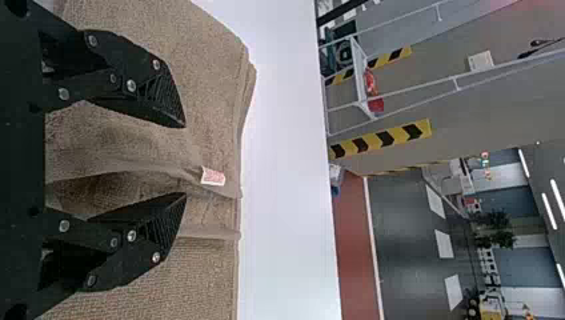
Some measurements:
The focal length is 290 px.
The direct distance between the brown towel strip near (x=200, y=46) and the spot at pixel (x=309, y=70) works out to 26 centimeters.
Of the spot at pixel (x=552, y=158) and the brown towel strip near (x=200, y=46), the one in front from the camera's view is the brown towel strip near (x=200, y=46).
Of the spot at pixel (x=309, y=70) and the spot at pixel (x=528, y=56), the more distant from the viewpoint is the spot at pixel (x=528, y=56).
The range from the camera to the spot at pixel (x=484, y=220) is 1255 centimeters.
